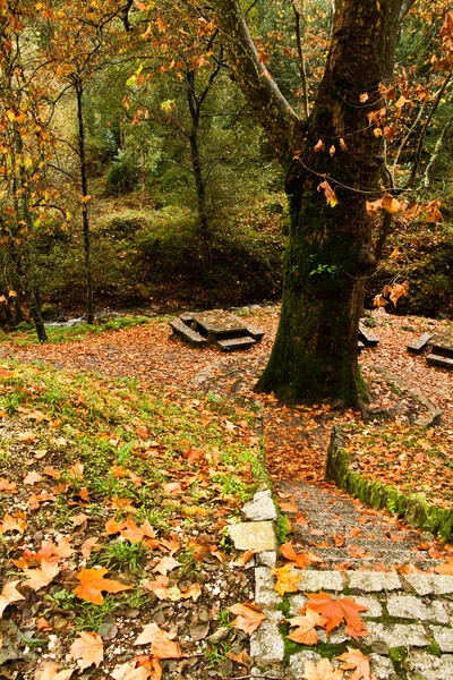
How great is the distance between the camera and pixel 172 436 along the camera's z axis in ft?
14.5

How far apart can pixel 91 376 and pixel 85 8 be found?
22.8ft

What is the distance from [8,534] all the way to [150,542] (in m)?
0.75

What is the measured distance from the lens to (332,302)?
6.96 meters

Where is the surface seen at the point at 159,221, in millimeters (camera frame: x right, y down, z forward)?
(-2805, -4926, 19266)

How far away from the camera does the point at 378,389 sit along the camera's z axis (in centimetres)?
808

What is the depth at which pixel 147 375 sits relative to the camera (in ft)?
29.2

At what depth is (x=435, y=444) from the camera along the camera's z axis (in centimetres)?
549

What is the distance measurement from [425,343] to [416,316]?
399cm

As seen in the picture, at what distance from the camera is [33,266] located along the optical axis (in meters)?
12.2

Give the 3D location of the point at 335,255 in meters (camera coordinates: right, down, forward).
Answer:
(1.59, -1.22, 6.72)

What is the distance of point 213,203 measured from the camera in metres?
15.9

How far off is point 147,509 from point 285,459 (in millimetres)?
3579

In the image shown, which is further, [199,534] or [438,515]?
[438,515]

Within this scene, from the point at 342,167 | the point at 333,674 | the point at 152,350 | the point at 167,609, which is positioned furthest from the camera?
the point at 152,350

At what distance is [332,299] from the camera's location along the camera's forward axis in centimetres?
696

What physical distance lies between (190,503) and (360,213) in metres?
5.04

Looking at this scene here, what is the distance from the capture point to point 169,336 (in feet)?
38.7

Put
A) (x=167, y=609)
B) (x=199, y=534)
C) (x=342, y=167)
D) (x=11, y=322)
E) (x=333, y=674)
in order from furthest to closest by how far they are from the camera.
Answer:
(x=11, y=322) → (x=342, y=167) → (x=199, y=534) → (x=167, y=609) → (x=333, y=674)

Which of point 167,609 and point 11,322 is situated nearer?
point 167,609

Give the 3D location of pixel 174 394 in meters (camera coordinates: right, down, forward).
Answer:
(-0.70, 0.75, 6.32)

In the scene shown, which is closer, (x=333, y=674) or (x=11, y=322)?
(x=333, y=674)

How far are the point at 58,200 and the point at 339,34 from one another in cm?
923
